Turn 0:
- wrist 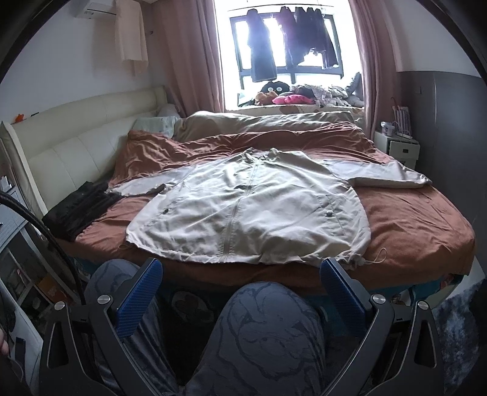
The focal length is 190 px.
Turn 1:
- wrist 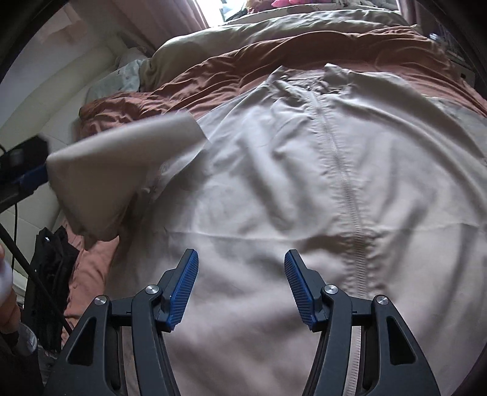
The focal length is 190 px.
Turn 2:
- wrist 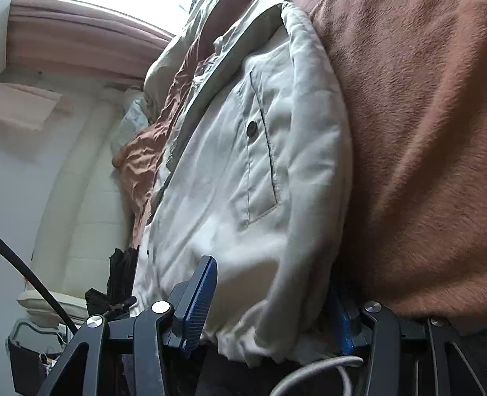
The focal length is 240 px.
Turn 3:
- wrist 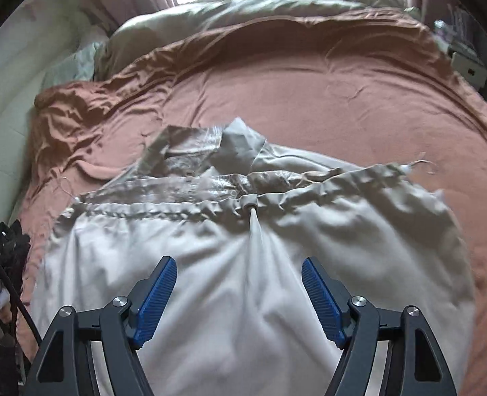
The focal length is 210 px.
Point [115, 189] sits 304 millimeters from the camera.
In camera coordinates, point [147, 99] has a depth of 515 millimeters.
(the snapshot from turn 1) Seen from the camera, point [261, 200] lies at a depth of 249 millimeters.
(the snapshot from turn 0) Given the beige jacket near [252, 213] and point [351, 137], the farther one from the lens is point [351, 137].
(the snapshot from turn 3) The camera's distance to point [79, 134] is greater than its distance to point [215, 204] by 309 millimeters.
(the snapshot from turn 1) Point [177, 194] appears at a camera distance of 302 millimeters.
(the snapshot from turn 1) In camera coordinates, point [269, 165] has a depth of 268 millimeters.
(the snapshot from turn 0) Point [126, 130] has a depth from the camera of 1248 millimeters.
